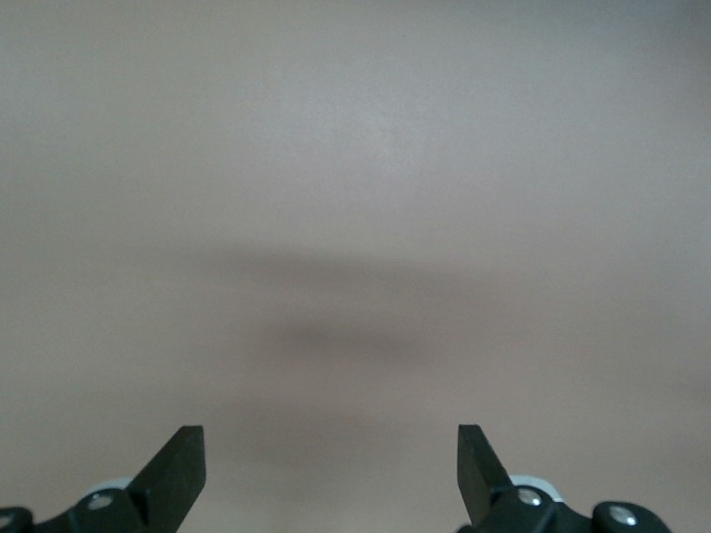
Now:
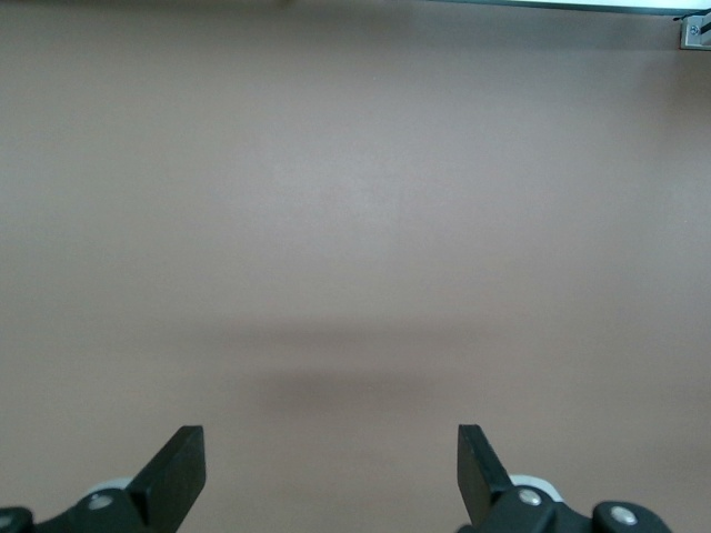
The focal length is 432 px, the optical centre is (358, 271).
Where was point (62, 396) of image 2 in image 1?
[31, 326]
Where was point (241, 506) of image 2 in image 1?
[216, 458]
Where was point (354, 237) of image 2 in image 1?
[367, 184]
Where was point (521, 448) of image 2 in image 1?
[519, 434]
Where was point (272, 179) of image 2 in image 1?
[278, 105]
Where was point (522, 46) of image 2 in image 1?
out of view
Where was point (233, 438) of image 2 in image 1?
[213, 389]
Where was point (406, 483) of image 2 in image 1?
[391, 456]
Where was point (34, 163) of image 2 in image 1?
out of view
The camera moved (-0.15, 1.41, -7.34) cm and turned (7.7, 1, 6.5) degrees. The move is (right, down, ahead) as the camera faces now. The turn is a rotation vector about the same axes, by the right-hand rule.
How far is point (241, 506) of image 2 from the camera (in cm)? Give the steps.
In image 1: (216, 458)
Lens distortion: small
With the camera's turn undone = (216, 458) rotated by (-7.7, -1, -6.5) degrees = (224, 550)
Disparity in y = 550 - 506 = 44 px
Pixels from centre = 550 - 271 = 279 px
Depth = (focal length * move down - pixels from centre * move ahead) / disparity = (432 * 1.41 - 279 * (-7.34)) / 44 = (609.12 - (-2047.86)) / 44 = 2656.98 / 44 = 60.4 cm
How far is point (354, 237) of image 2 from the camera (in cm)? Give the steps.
In image 1: (367, 184)
Lens distortion: small
With the camera's turn undone = (367, 184) rotated by (-7.7, -1, -6.5) degrees = (353, 243)
Disparity in y = 243 - 237 = 6 px, too small to triangulate
Estimated depth: about 59.7 cm
